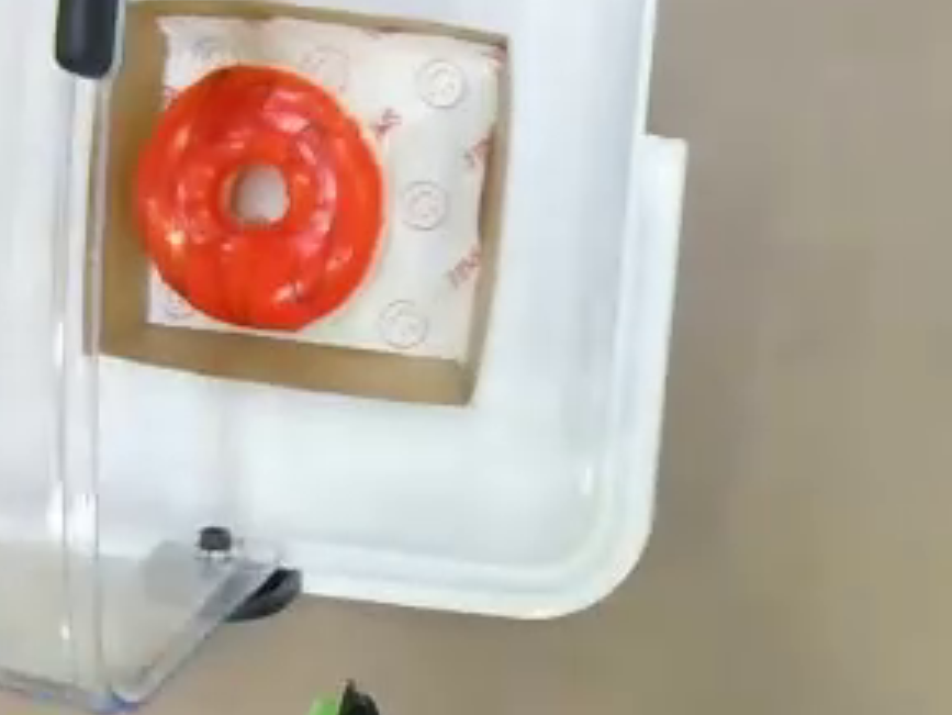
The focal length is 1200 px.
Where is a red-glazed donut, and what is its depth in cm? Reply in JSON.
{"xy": [288, 271], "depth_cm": 39.8}
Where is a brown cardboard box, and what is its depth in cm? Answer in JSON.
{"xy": [252, 357], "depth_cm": 41.3}
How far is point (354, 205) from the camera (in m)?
0.40
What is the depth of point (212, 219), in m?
0.40
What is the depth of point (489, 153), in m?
0.42
